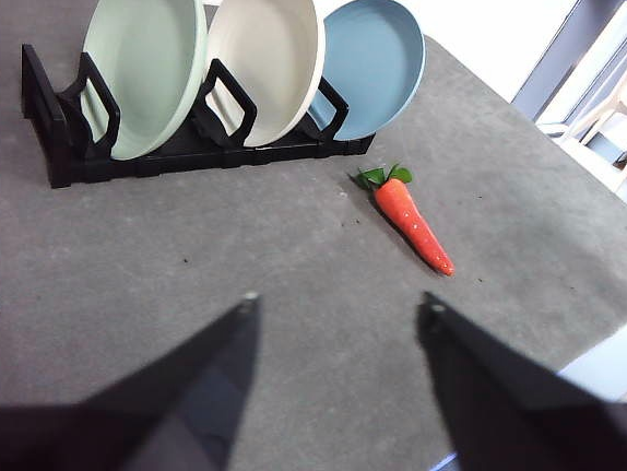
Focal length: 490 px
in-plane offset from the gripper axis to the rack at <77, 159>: 24.8 cm to the left / 4.8 cm down
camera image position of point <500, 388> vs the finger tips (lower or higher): lower
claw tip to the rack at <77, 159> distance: 42.4 cm
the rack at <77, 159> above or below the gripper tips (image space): above
